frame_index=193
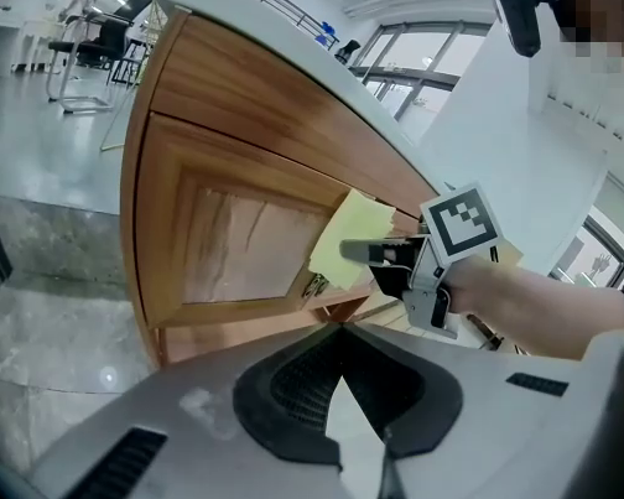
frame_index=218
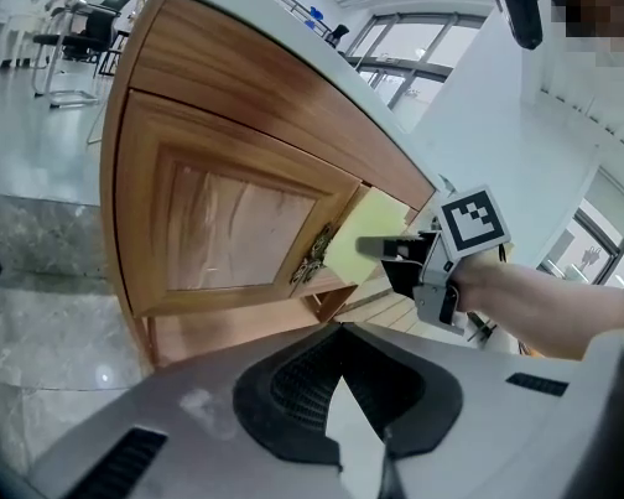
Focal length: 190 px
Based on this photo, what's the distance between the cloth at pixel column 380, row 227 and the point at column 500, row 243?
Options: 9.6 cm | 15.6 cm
15.6 cm
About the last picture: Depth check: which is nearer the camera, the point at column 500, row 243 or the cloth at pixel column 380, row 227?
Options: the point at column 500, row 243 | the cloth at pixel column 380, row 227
the point at column 500, row 243
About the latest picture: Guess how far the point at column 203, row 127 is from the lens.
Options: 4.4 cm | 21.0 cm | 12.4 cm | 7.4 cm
12.4 cm
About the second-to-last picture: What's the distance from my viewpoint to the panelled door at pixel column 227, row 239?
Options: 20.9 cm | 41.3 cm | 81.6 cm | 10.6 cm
20.9 cm
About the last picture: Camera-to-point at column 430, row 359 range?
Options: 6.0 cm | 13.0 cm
6.0 cm
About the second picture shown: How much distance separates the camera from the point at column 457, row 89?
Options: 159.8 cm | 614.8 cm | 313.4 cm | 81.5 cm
159.8 cm
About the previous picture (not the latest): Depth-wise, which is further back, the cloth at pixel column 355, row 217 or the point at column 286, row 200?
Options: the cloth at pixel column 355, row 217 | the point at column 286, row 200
the cloth at pixel column 355, row 217
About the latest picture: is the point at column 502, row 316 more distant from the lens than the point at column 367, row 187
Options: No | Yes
No
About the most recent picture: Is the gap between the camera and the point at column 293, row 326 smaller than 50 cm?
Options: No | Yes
No
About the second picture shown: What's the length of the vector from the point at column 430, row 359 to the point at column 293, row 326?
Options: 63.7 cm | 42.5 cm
63.7 cm
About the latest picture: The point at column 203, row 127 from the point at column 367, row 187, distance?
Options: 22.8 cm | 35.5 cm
22.8 cm
